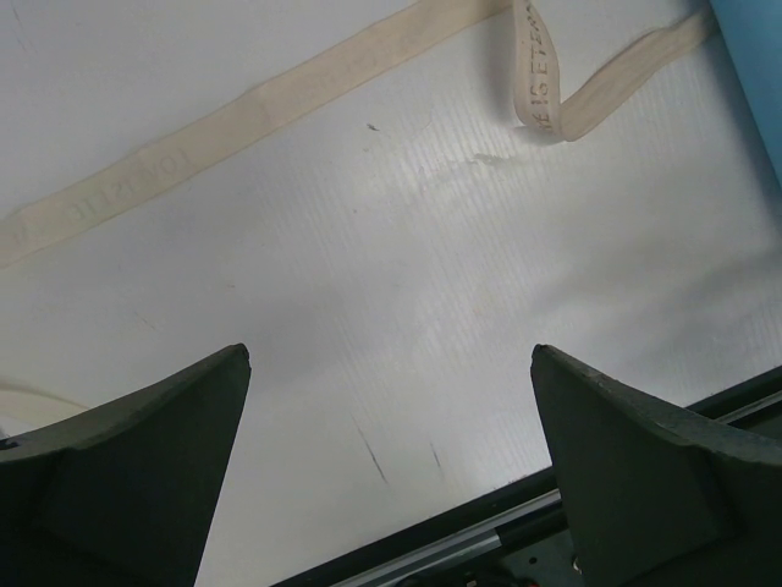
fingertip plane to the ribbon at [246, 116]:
175 mm.
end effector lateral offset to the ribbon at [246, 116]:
85 mm left.
